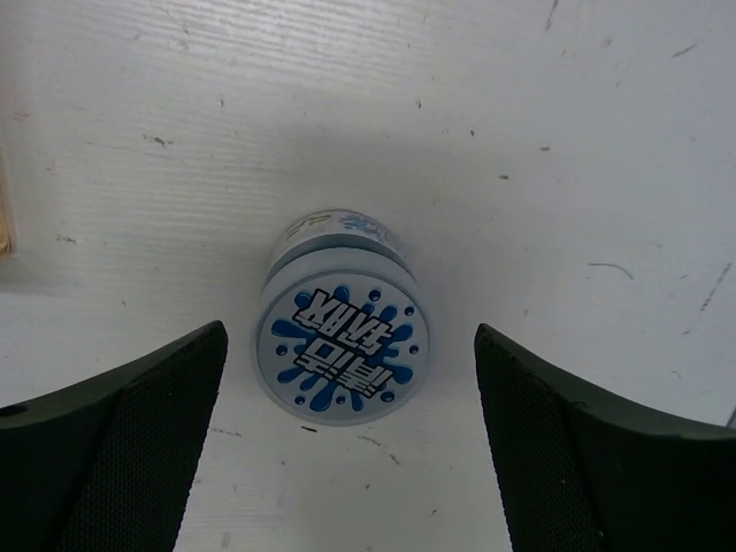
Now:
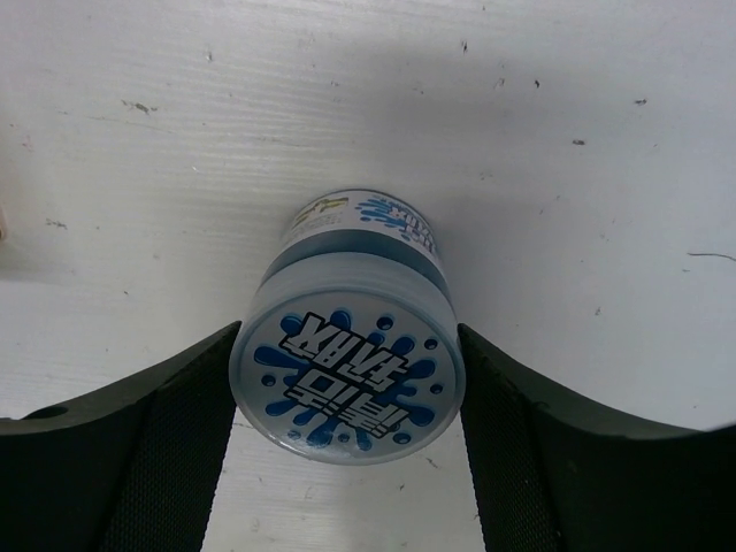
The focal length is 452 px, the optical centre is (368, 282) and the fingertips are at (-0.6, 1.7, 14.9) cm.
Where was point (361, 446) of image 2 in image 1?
[354, 407]
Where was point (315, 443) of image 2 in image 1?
[317, 407]
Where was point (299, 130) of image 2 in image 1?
[290, 163]
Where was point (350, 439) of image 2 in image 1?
[345, 401]
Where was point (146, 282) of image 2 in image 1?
[145, 293]
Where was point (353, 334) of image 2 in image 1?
[350, 305]
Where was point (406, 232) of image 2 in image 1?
[380, 238]
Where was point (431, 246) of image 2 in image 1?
[398, 250]
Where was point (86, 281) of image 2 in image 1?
[87, 292]
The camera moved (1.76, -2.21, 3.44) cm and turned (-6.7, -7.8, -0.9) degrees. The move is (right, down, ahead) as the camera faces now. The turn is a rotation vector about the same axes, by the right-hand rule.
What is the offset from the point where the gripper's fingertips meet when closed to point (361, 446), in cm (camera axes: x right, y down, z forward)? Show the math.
Match in image 1: (354, 407)
Lens distortion: small
Without the rotation = (354, 407) rotated by (6.7, 7.8, 0.9) degrees = (414, 352)
Shift in y = 352 − 446 = -94 px
Pixels from centre = 352 − 282 = 70 px
Depth = (focal length × move down − pixels from centre × move ahead) / shift = (452 × (-2.21) − 70 × 3.44) / (-94) = (-998.92 − 240.8) / (-94) = -1239.72 / (-94) = 13.2 cm
Right of the camera = (x − centre x) × depth / focal length = (361 − 368) × 13.2 / 452 = -0.2 cm
Down from the camera = (y − centre y) × depth / focal length = (446 − 282) × 13.2 / 452 = 4.8 cm
Offset = (right, down, depth) − fingertips = (-0.2, 4.8, 13.2) − (-0.6, 1.7, 14.9) = (0.4, 3.1, -1.7) cm
Would closing now pinch that exact spot? maybe
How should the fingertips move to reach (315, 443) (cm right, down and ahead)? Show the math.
Match in image 1: (317, 407)
Lens distortion: small
Without the rotation = (317, 407) rotated by (6.7, 7.8, 0.9) degrees = (378, 351)
Shift in y = 351 − 443 = -92 px
Pixels from centre = 351 − 282 = 69 px
Depth = (focal length × move down − pixels from centre × move ahead) / shift = (452 × (-2.21) − 69 × 3.44) / (-92) = (-998.92 − 237.36) / (-92) = -1236.28 / (-92) = 13.4 cm
Right of the camera = (x − centre x) × depth / focal length = (315 − 368) × 13.4 / 452 = -1.6 cm
Down from the camera = (y − centre y) × depth / focal length = (443 − 282) × 13.4 / 452 = 4.8 cm
Offset = (right, down, depth) − fingertips = (-1.6, 4.8, 13.4) − (-0.6, 1.7, 14.9) = (-1.0, 3.1, -1.5) cm
Would closing now pinch that exact spot? maybe
